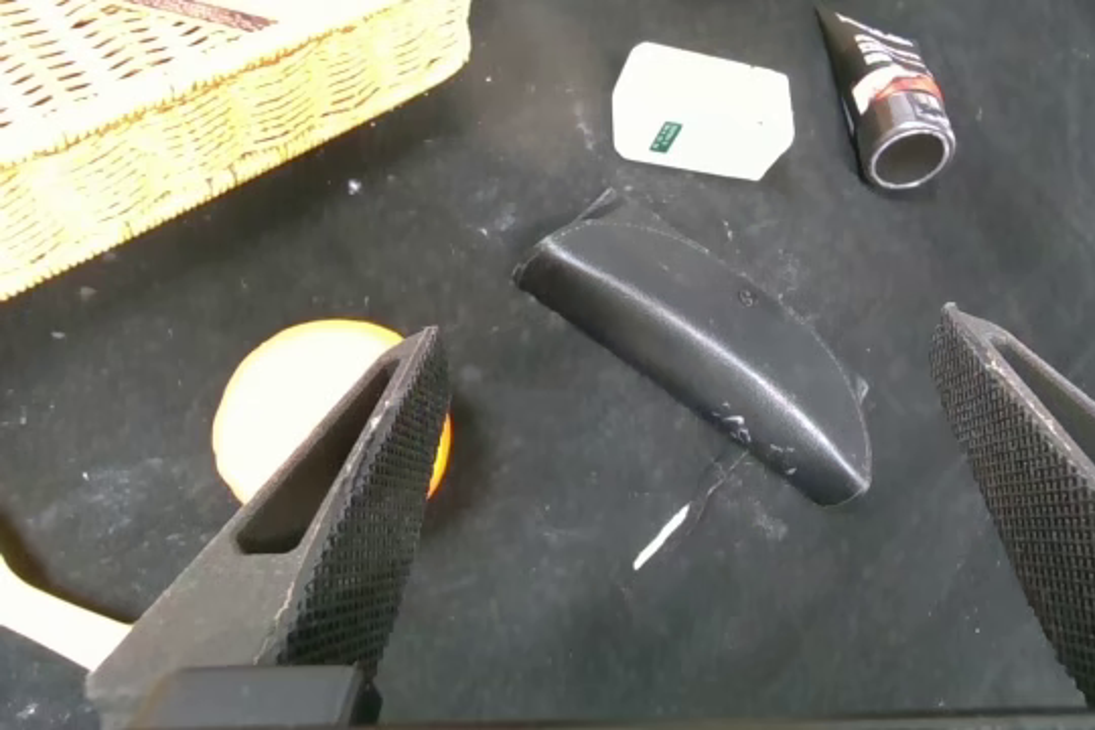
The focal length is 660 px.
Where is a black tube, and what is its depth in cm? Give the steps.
Position in the image: (891, 92)
Edge pixels: (841, 106), (934, 79)
Apparent size = sqrt((934 - 841)**2 + (106 - 79)**2) = 97 px
Real size ~ 5.2 cm
Distance from the camera = focal length * real size / apparent size = 660 * 5.2 / 97 = 35.4 cm
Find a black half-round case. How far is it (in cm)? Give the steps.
Position in the image: (698, 355)
Edge pixels: (558, 229), (870, 455)
Apparent size = sqrt((870 - 558)**2 + (455 - 229)**2) = 385 px
Real size ~ 16.5 cm
Distance from the camera = focal length * real size / apparent size = 660 * 16.5 / 385 = 28.3 cm
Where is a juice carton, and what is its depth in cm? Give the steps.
Position in the image: (702, 112)
Edge pixels: (614, 96), (793, 131)
Apparent size = sqrt((793 - 614)**2 + (131 - 96)**2) = 182 px
Real size ~ 8.9 cm
Distance from the camera = focal length * real size / apparent size = 660 * 8.9 / 182 = 32.3 cm
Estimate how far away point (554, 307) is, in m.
0.287
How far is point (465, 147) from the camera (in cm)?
30.2
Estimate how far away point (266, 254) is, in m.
0.260
